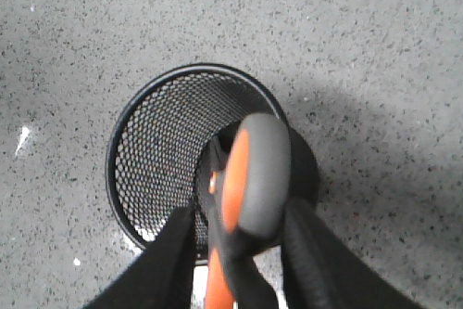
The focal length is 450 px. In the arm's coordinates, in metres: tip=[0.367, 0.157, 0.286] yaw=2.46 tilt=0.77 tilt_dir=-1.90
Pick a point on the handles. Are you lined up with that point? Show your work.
Handles: at (259, 170)
Where the gripper would land if lowered straight down: (242, 237)
Gap right in the picture: about 0.011 m
Gap up in the picture: about 0.013 m
Picture right, in the arm's axes = (cos(yaw), sin(yaw)) = (cos(2.46), sin(2.46)) = (-0.777, 0.630)
Picture up, in the arm's axes = (-sin(yaw), cos(yaw)) = (-0.630, -0.777)
Move = gap right * picture right + gap up * picture up = 0.011 * (-0.777, 0.630) + 0.013 * (-0.630, -0.777) = (-0.017, -0.003) m
Goal = tip + move = (0.367, 0.157) + (-0.017, -0.003) = (0.350, 0.154) m
Distance to move = sqrt((-0.017)^2 + (-0.003)^2) = 0.017 m
Lined up (within 0.02 m)? 0.017 < 0.02, so yes
